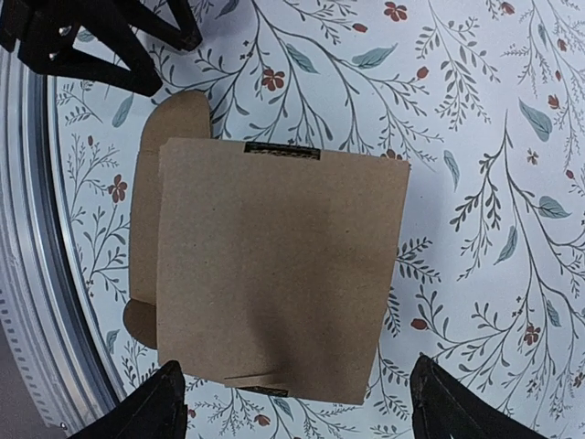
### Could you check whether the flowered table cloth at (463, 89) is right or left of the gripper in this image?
right

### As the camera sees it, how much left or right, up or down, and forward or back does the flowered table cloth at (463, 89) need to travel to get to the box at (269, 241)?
0.118 m to the left; 0.091 m down; 0.044 m back

